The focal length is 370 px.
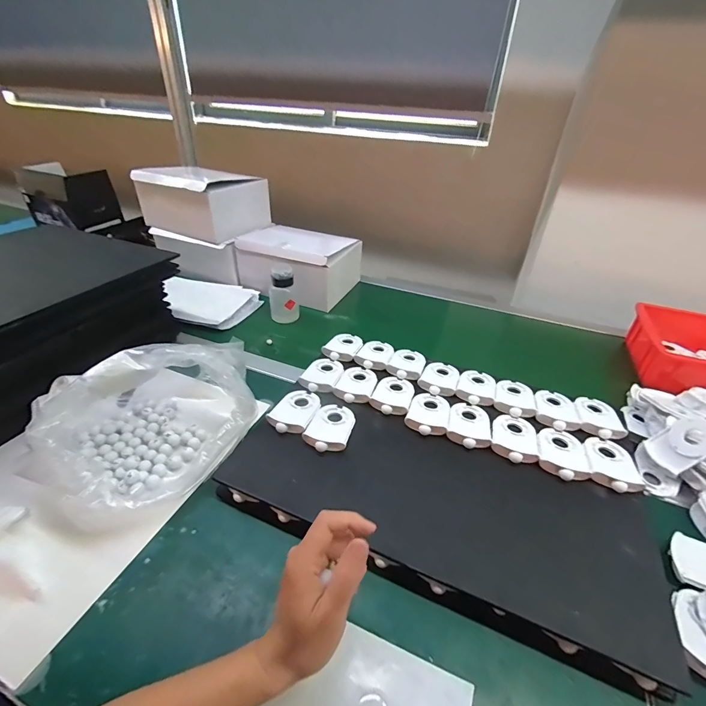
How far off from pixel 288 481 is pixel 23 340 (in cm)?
39.4

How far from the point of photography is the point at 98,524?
390 millimetres

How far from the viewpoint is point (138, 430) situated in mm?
520

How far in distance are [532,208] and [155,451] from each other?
1.583m

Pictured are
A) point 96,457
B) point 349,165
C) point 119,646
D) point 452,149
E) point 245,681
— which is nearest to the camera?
point 245,681

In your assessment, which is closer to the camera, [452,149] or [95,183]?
[95,183]

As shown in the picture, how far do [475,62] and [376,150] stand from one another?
1.730 feet

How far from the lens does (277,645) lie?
27.2 cm

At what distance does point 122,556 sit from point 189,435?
0.167 meters

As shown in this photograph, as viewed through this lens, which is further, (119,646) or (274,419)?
(274,419)

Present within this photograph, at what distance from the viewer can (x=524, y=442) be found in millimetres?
497

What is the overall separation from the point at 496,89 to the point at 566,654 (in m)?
1.583

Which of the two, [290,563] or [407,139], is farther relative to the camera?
[407,139]

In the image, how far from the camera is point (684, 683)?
0.304m

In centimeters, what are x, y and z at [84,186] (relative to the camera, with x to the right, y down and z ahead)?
(-79.5, -49.4, 108.9)

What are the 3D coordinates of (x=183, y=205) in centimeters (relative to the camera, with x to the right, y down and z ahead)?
(-39.8, -34.6, 86.1)

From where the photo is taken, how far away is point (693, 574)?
38.8cm

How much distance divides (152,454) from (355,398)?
288 millimetres

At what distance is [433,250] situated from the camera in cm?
182.6

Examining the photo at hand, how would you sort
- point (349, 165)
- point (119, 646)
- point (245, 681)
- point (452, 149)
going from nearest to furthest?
1. point (245, 681)
2. point (119, 646)
3. point (452, 149)
4. point (349, 165)

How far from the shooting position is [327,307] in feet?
2.825

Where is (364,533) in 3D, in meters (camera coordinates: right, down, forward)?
(0.009, 0.147, 0.298)

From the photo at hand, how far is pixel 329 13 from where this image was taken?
141.3 cm
